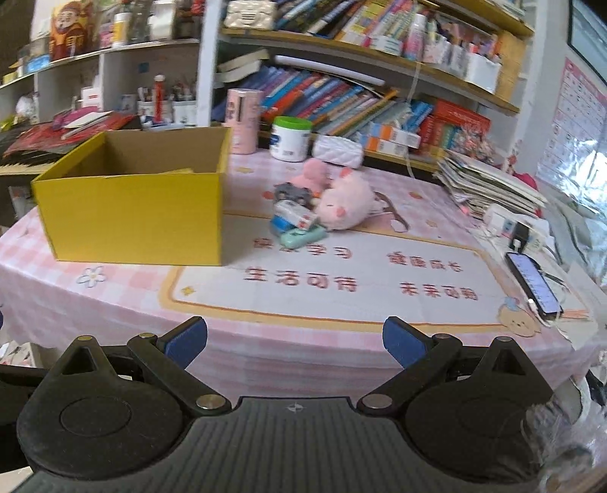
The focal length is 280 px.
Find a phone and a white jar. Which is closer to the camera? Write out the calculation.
Phone: pixel (533, 283), depth ~ 37.1 cm
White jar: pixel (290, 138), depth ~ 63.0 cm
Depths: 37.1 < 63.0
Closer to the camera: phone
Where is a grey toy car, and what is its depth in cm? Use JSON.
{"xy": [290, 192], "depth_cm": 42.5}
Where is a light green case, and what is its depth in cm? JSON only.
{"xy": [301, 237], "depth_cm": 38.3}
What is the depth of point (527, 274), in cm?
38.6
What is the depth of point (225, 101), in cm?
74.6
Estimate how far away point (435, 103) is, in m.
0.72
